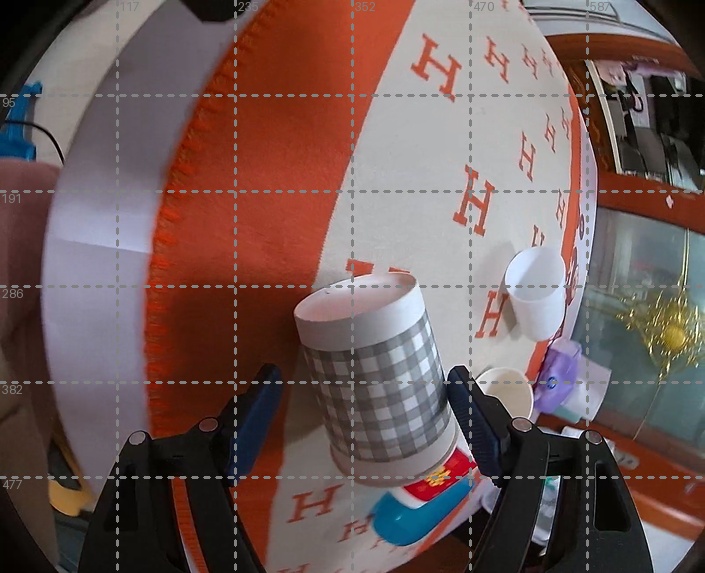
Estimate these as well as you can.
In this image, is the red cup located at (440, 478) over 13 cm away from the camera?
Yes.
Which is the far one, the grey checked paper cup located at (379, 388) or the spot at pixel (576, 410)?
spot at pixel (576, 410)
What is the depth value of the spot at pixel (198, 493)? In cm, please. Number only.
4.6
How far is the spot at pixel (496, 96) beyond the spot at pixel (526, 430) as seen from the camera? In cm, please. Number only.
10.7
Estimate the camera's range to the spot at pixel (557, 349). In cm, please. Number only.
41.6
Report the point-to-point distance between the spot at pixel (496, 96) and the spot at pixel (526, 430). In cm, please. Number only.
26.6
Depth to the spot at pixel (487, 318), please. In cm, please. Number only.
23.1
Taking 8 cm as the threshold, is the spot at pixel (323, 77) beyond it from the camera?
Yes.
